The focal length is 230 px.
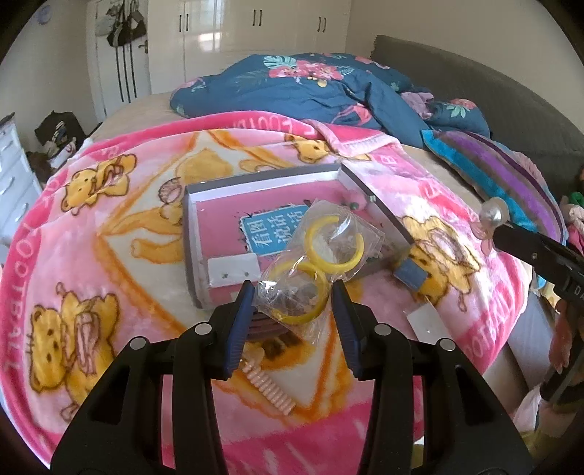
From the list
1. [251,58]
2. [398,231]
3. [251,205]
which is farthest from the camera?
[251,58]

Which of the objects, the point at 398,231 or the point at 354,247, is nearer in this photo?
the point at 354,247

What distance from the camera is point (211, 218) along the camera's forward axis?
0.341 metres

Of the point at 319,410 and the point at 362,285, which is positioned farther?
the point at 362,285

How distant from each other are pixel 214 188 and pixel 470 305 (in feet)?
1.527

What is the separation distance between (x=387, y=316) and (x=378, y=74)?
1272mm

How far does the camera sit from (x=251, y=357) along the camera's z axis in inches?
7.57

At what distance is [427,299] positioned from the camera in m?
0.266

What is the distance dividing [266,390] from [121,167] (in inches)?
21.48

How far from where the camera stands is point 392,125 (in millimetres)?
637

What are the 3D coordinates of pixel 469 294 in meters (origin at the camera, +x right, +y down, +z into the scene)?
(0.288, 0.100, 0.270)

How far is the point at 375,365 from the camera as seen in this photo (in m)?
0.062

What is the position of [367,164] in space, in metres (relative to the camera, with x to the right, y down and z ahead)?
(0.179, -0.163, 0.500)

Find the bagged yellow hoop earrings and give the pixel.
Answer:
(314, 270)

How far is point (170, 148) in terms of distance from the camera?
0.477 m

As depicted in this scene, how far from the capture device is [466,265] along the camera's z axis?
0.990 ft

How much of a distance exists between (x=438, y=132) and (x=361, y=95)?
313 mm

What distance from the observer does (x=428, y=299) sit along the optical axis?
10.49 inches
